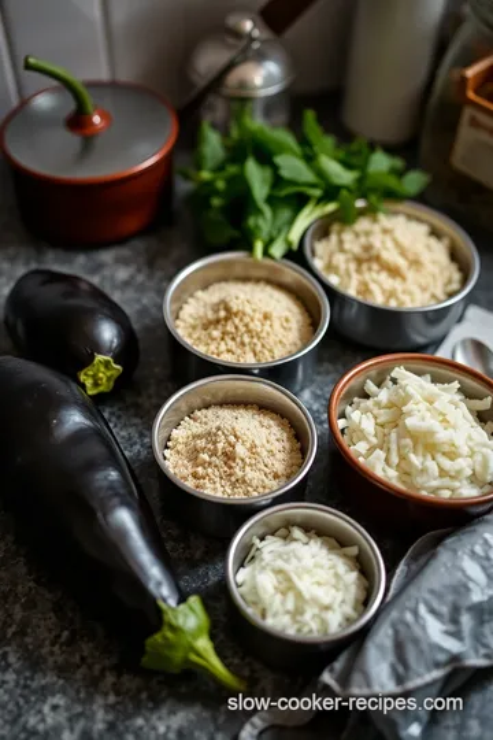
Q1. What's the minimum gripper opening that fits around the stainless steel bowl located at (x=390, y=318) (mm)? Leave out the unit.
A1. 115

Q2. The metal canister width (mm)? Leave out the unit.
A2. 91

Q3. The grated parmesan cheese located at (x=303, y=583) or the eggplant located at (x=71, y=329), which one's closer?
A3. grated parmesan cheese

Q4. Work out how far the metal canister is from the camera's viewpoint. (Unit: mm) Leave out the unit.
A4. 1034

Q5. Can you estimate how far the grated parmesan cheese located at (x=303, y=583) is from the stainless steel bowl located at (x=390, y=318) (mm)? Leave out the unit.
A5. 239

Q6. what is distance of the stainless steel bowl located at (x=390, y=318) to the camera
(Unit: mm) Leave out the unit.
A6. 909

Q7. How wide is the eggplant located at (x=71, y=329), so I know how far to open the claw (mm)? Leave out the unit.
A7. 66

